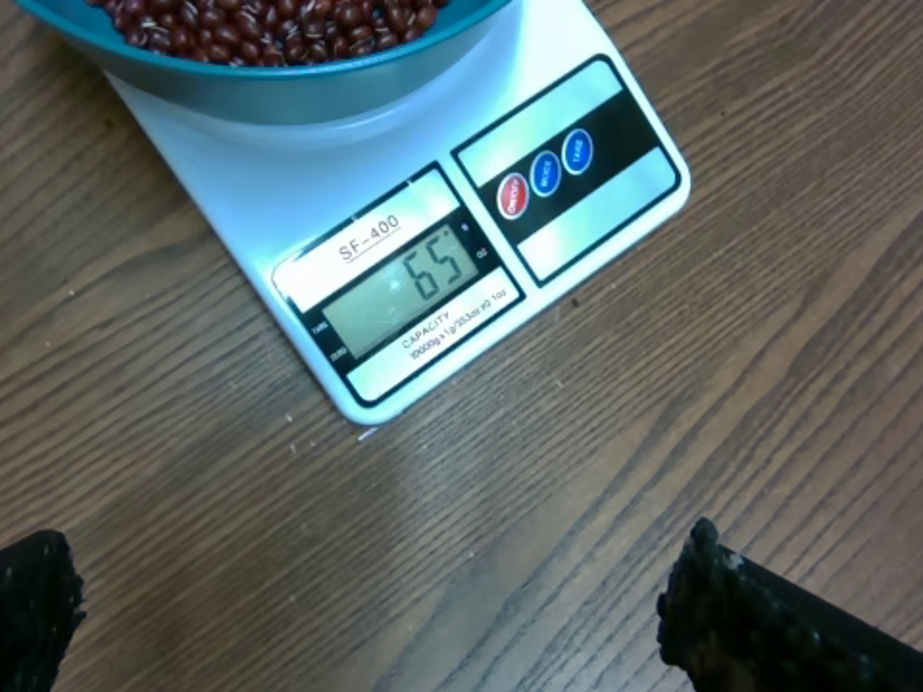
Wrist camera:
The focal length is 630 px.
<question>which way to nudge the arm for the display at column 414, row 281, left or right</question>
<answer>right</answer>
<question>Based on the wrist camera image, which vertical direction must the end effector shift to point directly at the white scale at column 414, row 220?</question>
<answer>up</answer>
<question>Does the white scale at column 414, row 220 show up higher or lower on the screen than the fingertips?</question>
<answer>higher</answer>
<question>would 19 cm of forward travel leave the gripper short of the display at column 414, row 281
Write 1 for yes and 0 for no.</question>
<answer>0</answer>
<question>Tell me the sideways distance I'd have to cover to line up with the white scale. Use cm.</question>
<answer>right by 1.0 cm</answer>
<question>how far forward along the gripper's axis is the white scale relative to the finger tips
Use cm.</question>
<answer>approx. 13.6 cm</answer>
